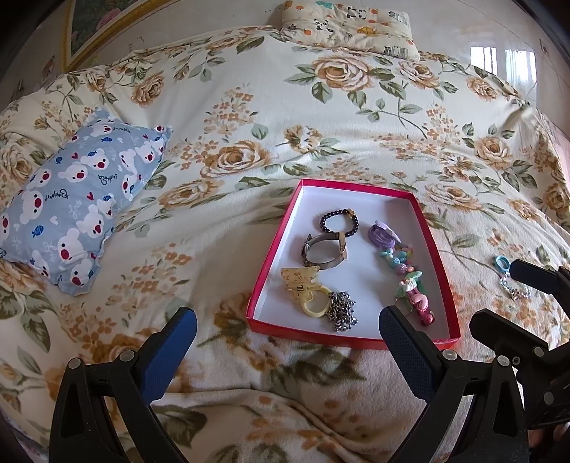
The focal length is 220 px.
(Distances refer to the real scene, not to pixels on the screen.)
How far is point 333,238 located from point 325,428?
0.768 feet

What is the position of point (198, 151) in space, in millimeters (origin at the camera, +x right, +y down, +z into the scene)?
(-242, -227, 565)

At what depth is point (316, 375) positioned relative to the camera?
0.18 meters

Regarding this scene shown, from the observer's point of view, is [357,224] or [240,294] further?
[357,224]

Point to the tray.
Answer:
(274, 250)

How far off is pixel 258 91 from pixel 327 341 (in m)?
0.60

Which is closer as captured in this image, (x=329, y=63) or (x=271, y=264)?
(x=271, y=264)

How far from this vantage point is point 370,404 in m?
0.14

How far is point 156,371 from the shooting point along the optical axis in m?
0.06

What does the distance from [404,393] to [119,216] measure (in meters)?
0.67

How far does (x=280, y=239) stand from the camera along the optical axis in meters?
0.29

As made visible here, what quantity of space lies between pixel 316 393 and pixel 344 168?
18.99 inches

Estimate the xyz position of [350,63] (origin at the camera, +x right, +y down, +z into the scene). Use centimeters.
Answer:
(18.6, -49.3, 48.8)

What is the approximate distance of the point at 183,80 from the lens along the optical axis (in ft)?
1.70

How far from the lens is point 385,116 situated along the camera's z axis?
53.4 centimetres

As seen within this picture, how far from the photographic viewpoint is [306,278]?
225 mm

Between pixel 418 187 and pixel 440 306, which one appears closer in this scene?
pixel 440 306

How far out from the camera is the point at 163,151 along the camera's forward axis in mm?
585
